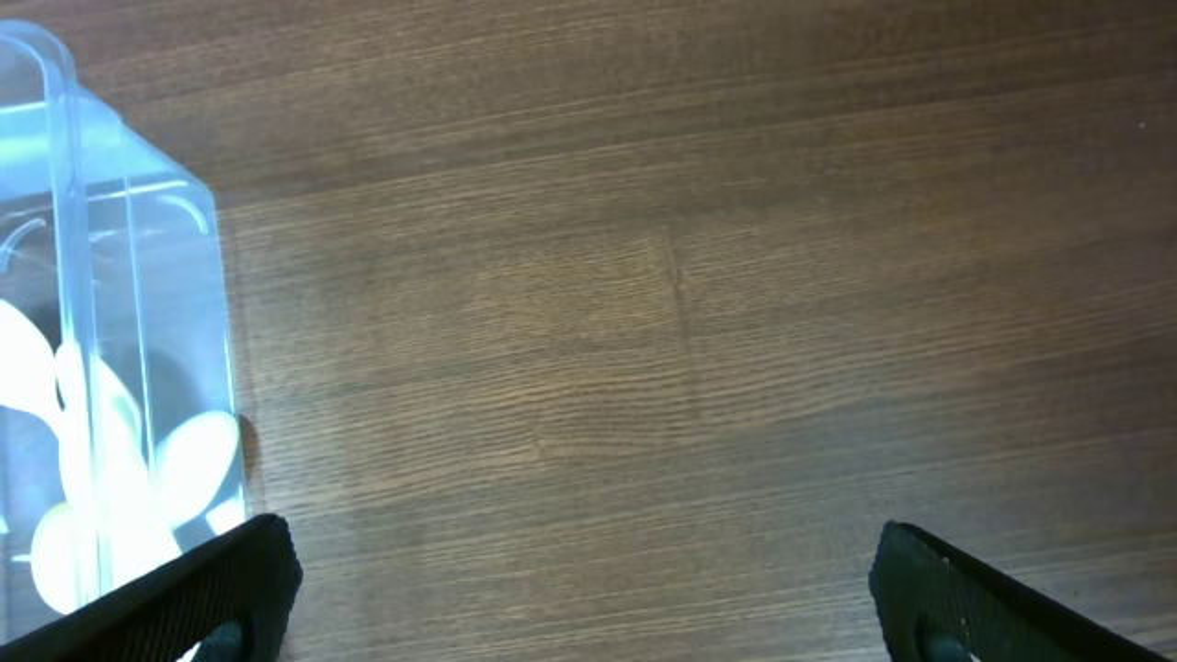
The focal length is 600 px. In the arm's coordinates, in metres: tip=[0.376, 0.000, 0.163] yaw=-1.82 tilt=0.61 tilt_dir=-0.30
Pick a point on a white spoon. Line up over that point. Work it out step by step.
White spoon: at (197, 449)
Going straight down, the gripper lands at: (573, 478)
Offset right in the picture ≈ -0.162 m
Offset up in the picture ≈ 0.011 m
Picture right, in the arm's axes = (cos(yaw), sin(yaw)) = (cos(-1.82), sin(-1.82)) = (-0.247, -0.969)
Picture up, in the arm's axes = (-sin(yaw), cos(yaw)) = (0.969, -0.247)
Move = offset right * picture right + offset up * picture up = -0.162 * (-0.247, -0.969) + 0.011 * (0.969, -0.247) = (0.051, 0.154) m
New position = tip + move = (0.376, 0.000) + (0.051, 0.154) = (0.427, 0.154) m
Length of the move = sqrt(0.051^2 + 0.154^2) = 0.162 m
Lined up already (within 0.02 m)? 0.162 >= 0.02, so no
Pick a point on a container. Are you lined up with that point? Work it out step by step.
Container: at (120, 449)
Going straight down, the gripper lands at: (573, 478)
Offset right in the picture ≈ -0.187 m
Offset up in the picture ≈ 0.011 m
Picture right, in the arm's axes = (cos(yaw), sin(yaw)) = (cos(-1.82), sin(-1.82)) = (-0.247, -0.969)
Picture up, in the arm's axes = (-sin(yaw), cos(yaw)) = (0.969, -0.247)
Move = offset right * picture right + offset up * picture up = -0.187 * (-0.247, -0.969) + 0.011 * (0.969, -0.247) = (0.057, 0.178) m
New position = tip + move = (0.376, 0.000) + (0.057, 0.178) = (0.433, 0.178) m
Length of the move = sqrt(0.057^2 + 0.178^2) = 0.187 m
Lined up (within 0.02 m)? 0.187 >= 0.02, so no
